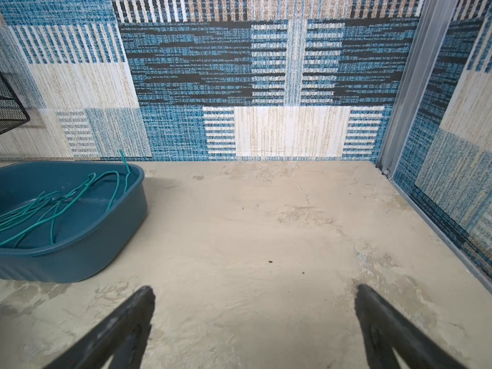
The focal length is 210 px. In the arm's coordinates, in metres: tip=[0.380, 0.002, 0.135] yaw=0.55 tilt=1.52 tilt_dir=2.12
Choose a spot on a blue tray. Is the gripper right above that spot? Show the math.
Blue tray: pixel (93, 233)
Where the gripper would land: below the picture
Error right in the picture: about -0.167 m
Error up in the picture: about 0.108 m
Picture right, in the arm's axes = (cos(yaw), sin(yaw)) = (cos(0.55), sin(0.55)) = (0.853, 0.523)
Picture up, in the arm's axes = (-sin(yaw), cos(yaw)) = (-0.523, 0.853)
Move = error right * picture right + error up * picture up = -0.167 * (0.853, 0.523) + 0.108 * (-0.523, 0.853) = (-0.199, 0.005) m
New position = tip + move = (0.380, 0.002) + (-0.199, 0.005) = (0.181, 0.007) m
Length of the move = sqrt((-0.199)^2 + 0.005^2) = 0.199 m
Lined up (within 0.02 m)? 0.199 >= 0.02, so no
